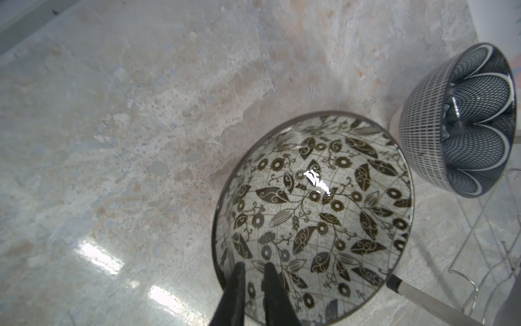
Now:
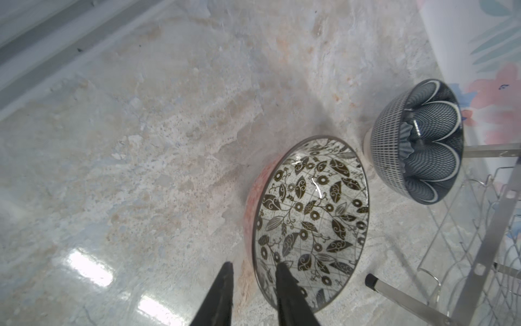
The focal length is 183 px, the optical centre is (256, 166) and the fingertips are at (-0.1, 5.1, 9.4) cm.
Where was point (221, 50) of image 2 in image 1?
[224, 11]
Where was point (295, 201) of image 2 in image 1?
[309, 189]
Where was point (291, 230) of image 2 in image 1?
[306, 223]
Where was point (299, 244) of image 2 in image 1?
[315, 240]
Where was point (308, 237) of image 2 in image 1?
[328, 232]
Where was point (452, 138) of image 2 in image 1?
[500, 119]
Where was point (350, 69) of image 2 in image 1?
[376, 39]
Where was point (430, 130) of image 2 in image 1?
[472, 110]
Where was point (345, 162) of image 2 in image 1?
[366, 140]
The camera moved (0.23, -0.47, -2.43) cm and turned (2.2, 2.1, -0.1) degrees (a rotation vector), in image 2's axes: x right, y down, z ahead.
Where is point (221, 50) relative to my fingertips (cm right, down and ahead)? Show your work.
In image 1: (224, 11)
Lens distortion: small
Without the rotation = (224, 11) rotated by (-2.2, -2.1, 0.1) degrees = (218, 22)
Disparity in y = 22 - 50 = -28 px
Pixels from centre = 22 - 166 = -144 px
Depth = (focal length * move down - pixels from centre * move ahead) / disparity = (183 * (-0.47) - (-144) * (-2.43)) / (-28) = (-86.01 - 349.92) / (-28) = -435.93 / (-28) = 15.6 cm
Right of the camera: about -3.0 cm
Down from the camera: about -9.3 cm
From the fingertips = (right, down, depth) - fingertips = (-3.0, -9.3, 15.6) - (-0.1, 5.1, 9.4) = (-2.9, -14.4, 6.2) cm
Between the fingers? no
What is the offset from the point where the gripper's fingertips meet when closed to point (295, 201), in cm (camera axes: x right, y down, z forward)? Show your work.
In image 1: (309, 189)
Lens distortion: small
Without the rotation = (309, 189) rotated by (-2.2, -2.1, 0.1) degrees = (302, 196)
Disparity in x = 302 - 295 = 7 px, too small to triangulate
Depth: about 17.4 cm
Right of the camera: about 3.7 cm
Down from the camera: about 3.0 cm
From the fingertips = (right, down, depth) - fingertips = (3.7, 3.0, 17.4) - (-0.1, 5.1, 9.4) = (3.8, -2.1, 8.0) cm
Between the fingers? no
